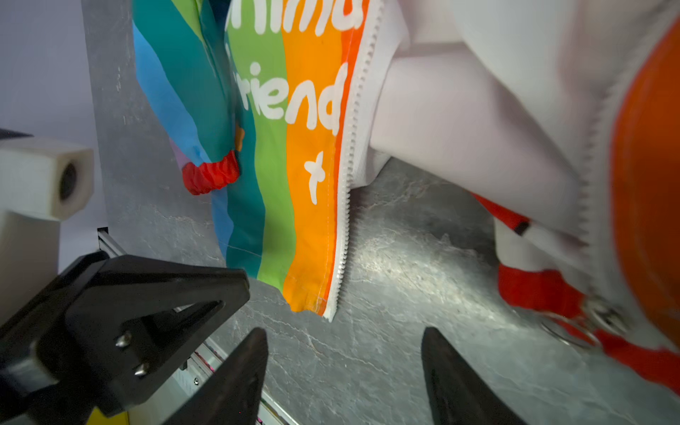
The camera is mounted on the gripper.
How far does the hand have to reach forward to get level with the white zipper teeth at (369, 39)? Use mm. Use a full sentence. Measured along the approach axis, the fingertips are short of the white zipper teeth at (369, 39) by 64 mm.
In the wrist camera image, does the gripper need to move up or down to point straight at the white zipper teeth at (369, 39)? Use a full sentence. In the camera picture, the vertical way to aim at the white zipper teeth at (369, 39) is up.
Is the white zipper teeth at (369, 39) on the left or right of the gripper as seen in the photo? Use a full sentence. In this image, the white zipper teeth at (369, 39) sits on the gripper's right.
